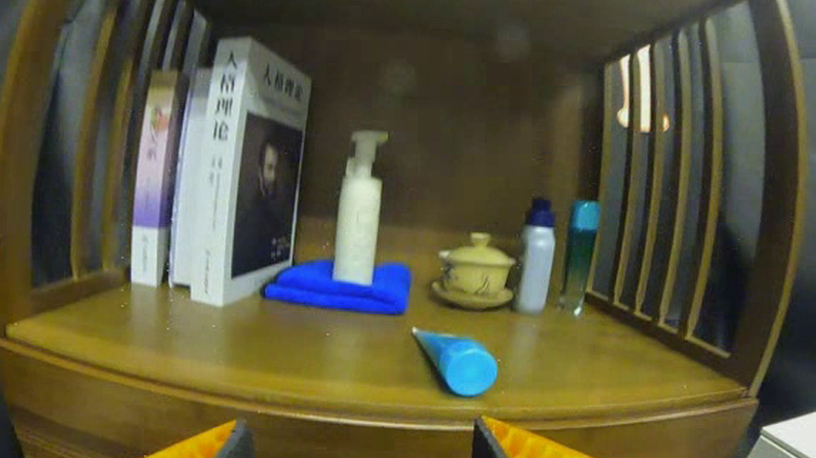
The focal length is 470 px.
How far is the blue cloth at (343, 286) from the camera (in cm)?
45.7
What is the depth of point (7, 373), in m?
0.229
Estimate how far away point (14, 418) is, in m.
0.233
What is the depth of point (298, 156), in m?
0.524
